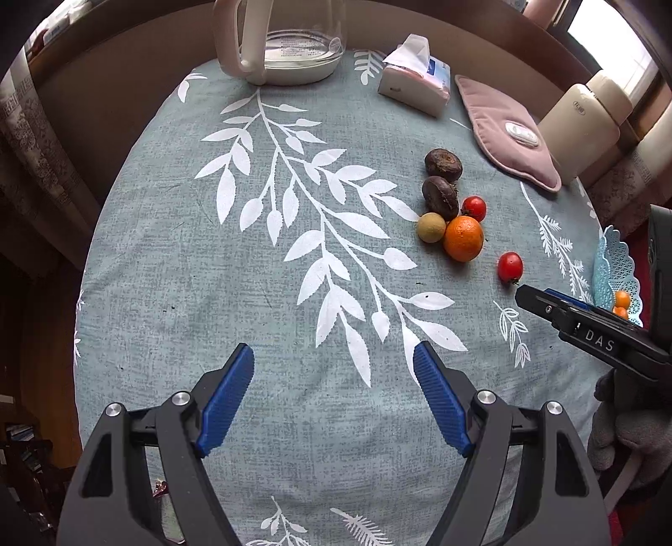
Let me know the depth of the table @ column 273, row 420. Answer: About 6.0 inches
Check the photo: how much farther is the point at column 266, row 147 than the point at column 144, row 313? Answer: About 2.5 inches
whats closer to the camera the point at column 319, row 114 or the point at column 168, row 244 Answer: The point at column 168, row 244
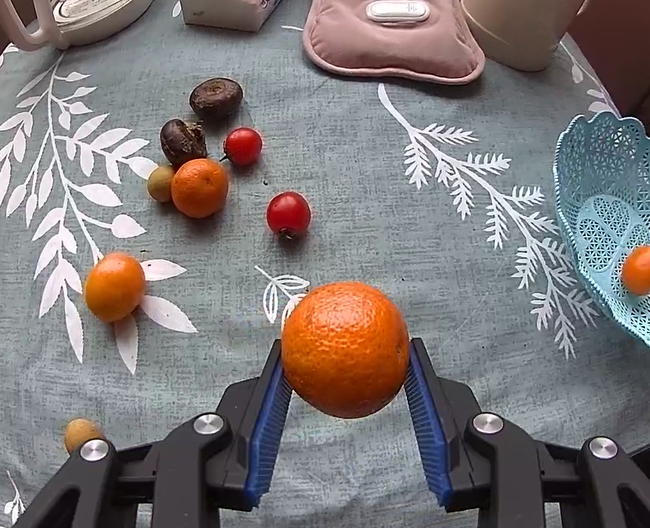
Let me know the depth of the grey leaf-print tablecloth @ column 415, row 224. Answer: About 10.7 inches
whats closer to the camera the point at column 503, row 440 or the point at column 427, row 41 Answer: The point at column 503, row 440
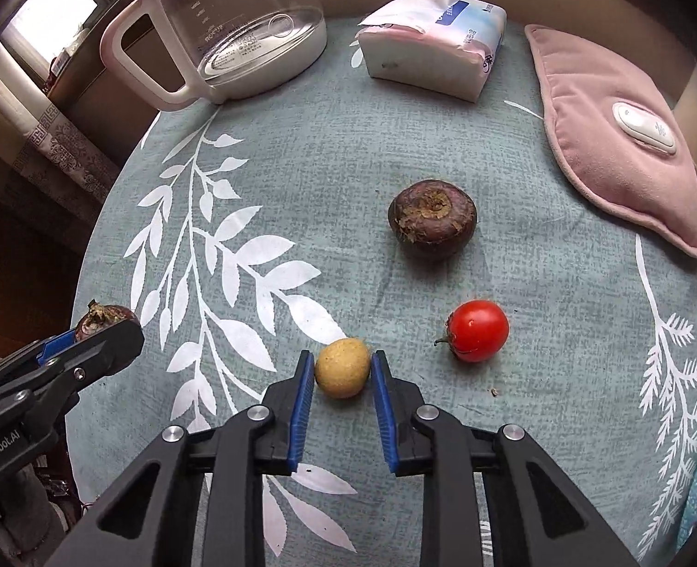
Let me know the depth of the red cherry tomato @ column 478, row 330. Answer: About 4.2 inches
whats closer to the camera the point at column 153, row 182 or the small round tan fruit @ column 342, row 367 Answer: The small round tan fruit @ column 342, row 367
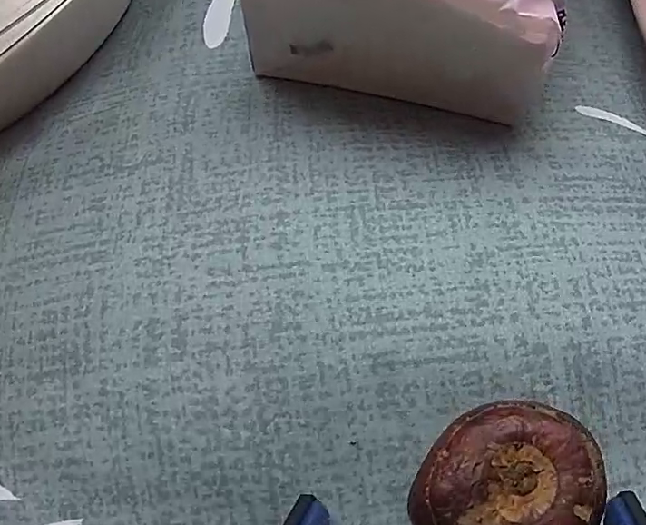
Let me know the depth of the point at column 345, row 302. Answer: About 5.4 inches
whats closer to the camera the point at column 73, row 206 or the point at column 504, row 38 Answer: The point at column 504, row 38
